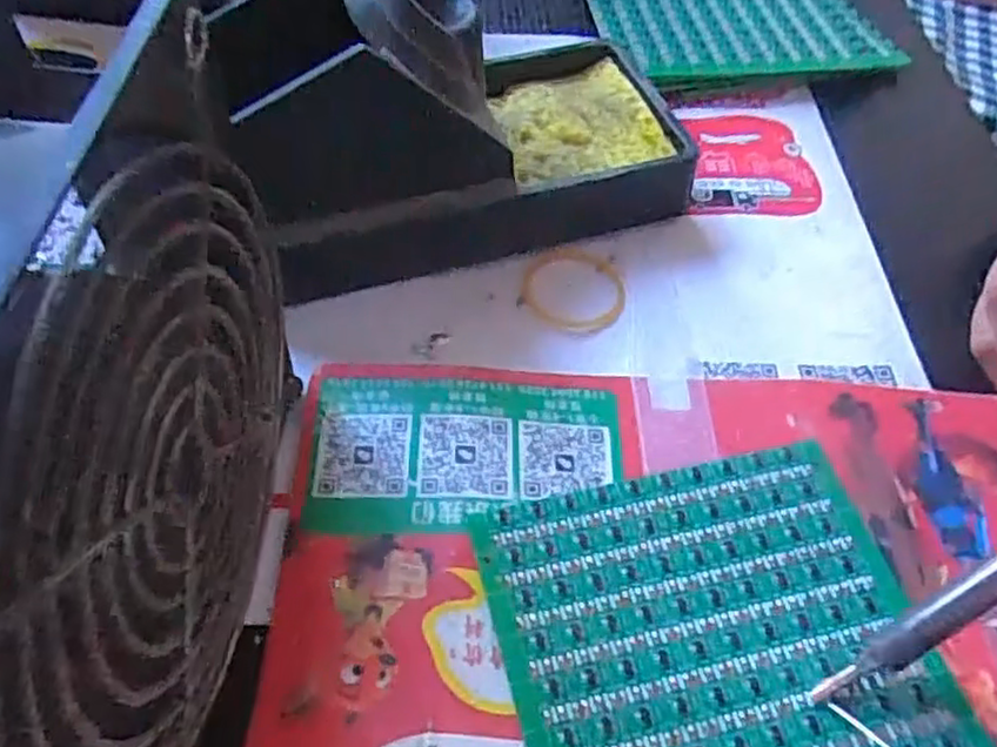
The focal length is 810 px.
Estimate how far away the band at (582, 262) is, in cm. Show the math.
Opposite edges: (518, 293), (627, 293)
Real size ≈ 3.4 cm
Size in pixels = 627 − 518 = 109 px
Depth = focal length × real size ÷ size in pixels = 810 × 3.4 ÷ 109 = 25.3 cm
